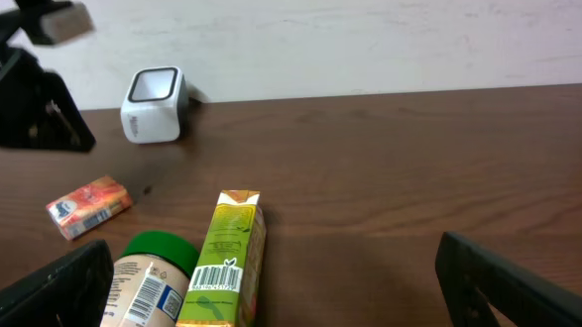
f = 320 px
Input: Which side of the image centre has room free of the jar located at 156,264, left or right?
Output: right
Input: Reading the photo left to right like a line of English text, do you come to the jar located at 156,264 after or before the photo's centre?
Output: before
